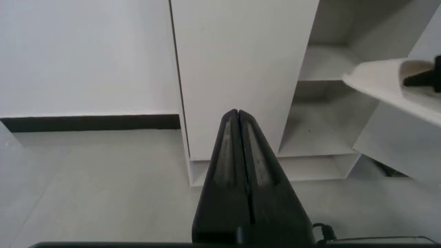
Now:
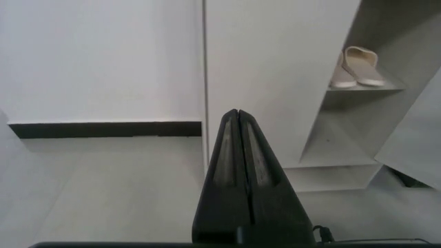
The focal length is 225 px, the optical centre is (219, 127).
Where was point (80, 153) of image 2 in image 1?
[69, 146]
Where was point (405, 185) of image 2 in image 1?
[386, 175]
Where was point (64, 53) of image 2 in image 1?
[48, 48]
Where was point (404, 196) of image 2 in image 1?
[384, 185]
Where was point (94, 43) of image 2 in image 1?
[77, 38]
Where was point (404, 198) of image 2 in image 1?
[383, 187]
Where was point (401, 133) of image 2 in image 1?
[375, 123]
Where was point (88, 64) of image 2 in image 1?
[73, 59]
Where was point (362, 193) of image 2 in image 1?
[342, 183]
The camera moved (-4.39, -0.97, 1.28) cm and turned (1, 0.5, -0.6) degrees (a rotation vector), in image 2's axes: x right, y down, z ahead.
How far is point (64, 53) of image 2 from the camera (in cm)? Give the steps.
Match in image 1: (48, 48)
Lens distortion: small
Without the rotation = (48, 48) rotated by (-1, -0.5, 0.6) degrees = (47, 50)
Disparity in x = 47 - 64 = -17 px
Pixels from centre = 47 - 219 = -172 px
Depth = (focal length · move right - pixels from centre · move ahead) / disparity = (225 · (-4.39) - (-172) · 1.28) / (-17) = (-987.75 - (-220.16)) / (-17) = -767.59 / (-17) = 45.2 cm
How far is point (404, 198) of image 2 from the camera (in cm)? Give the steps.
Match in image 1: (383, 187)
Lens distortion: small
Without the rotation = (383, 187) rotated by (-1, -0.5, 0.6) degrees = (380, 193)
Disparity in x = 380 - 404 = -24 px
Pixels from centre = 380 - 219 = 161 px
Depth = (focal length · move right - pixels from centre · move ahead) / disparity = (225 · (-4.39) - 161 · 1.28) / (-24) = (-987.75 - 206.08) / (-24) = -1193.83 / (-24) = 49.7 cm
